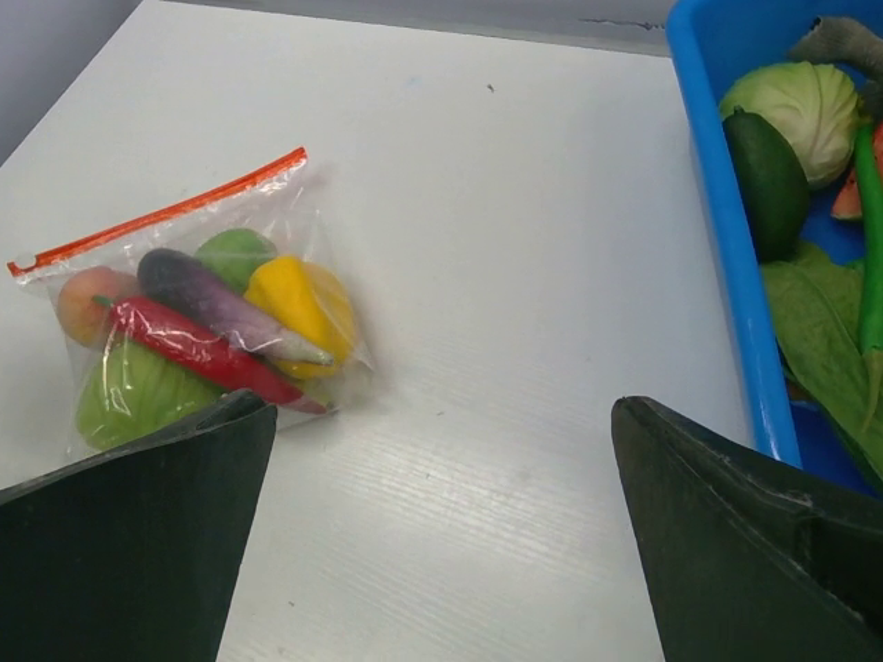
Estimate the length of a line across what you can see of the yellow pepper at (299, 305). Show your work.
Physical size: about 9.7 cm
Opposite edges: (279, 257), (329, 374)
Size in pixels = sqrt((329 - 279)^2 + (374 - 257)^2) = 127 px
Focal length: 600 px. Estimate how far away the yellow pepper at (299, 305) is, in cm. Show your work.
Distance = focal length * physical size / size in pixels = 600 * 9.7 / 127 = 45.8 cm
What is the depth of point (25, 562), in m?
0.063
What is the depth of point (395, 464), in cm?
43.3
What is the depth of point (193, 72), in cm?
69.0
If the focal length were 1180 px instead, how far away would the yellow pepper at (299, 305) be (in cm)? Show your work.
Distance = focal length * physical size / size in pixels = 1180 * 9.7 / 127 = 90.1 cm
